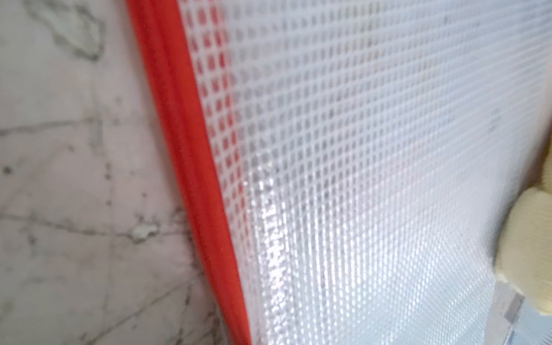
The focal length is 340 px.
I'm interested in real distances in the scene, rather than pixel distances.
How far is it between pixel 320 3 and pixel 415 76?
38 millimetres

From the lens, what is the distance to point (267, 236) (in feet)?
0.269

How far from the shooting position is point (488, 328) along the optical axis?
221 mm

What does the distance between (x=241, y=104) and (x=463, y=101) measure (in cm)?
8.3

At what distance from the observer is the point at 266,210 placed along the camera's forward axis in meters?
0.079

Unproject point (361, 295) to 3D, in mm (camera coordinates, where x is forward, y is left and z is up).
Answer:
(114, -28, -39)

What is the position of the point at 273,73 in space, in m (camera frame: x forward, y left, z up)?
(0.069, 0.001, 0.018)

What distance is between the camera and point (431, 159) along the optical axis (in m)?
0.114

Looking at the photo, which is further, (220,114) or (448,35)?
(448,35)

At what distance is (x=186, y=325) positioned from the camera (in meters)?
0.076

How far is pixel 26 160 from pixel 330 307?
89 mm

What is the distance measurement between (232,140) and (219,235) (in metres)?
0.019

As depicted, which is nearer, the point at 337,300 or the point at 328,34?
the point at 328,34

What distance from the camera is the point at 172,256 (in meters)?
0.069

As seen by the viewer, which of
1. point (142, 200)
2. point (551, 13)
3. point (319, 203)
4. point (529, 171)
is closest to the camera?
point (142, 200)

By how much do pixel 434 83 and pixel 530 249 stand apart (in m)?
0.117

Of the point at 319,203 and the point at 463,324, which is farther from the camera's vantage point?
the point at 463,324

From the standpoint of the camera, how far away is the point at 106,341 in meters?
0.065

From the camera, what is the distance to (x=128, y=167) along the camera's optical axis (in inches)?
2.33

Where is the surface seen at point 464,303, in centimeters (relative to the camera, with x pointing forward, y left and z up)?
(18.1, -9.9, -6.5)

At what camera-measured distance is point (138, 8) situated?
5.4 cm

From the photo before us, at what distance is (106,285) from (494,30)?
0.426 ft

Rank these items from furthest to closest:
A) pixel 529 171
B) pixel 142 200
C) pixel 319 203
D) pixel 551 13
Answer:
pixel 529 171
pixel 551 13
pixel 319 203
pixel 142 200
